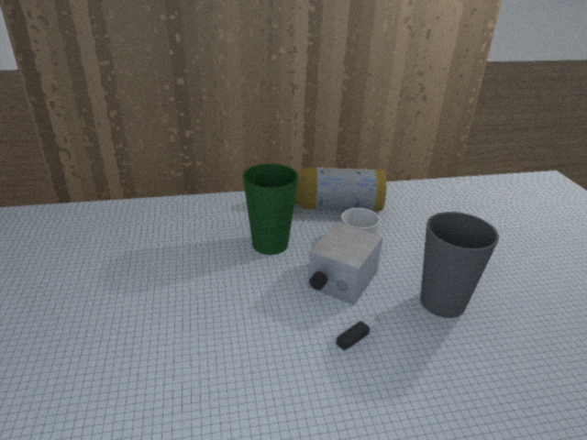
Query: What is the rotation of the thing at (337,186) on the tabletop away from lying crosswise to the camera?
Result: Around 0°
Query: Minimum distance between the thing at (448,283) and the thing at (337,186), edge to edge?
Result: Around 0.168 meters
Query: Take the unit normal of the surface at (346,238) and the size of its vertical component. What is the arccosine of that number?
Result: Around 0°
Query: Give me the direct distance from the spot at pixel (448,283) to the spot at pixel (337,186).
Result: Around 0.256 meters
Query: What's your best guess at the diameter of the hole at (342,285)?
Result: Around 0.016 meters
